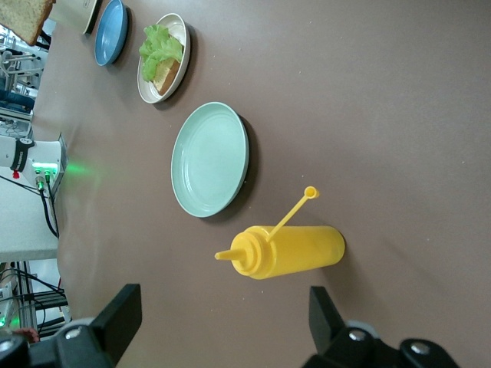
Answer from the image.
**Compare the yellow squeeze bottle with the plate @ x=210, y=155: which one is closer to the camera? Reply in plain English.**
The yellow squeeze bottle is closer.

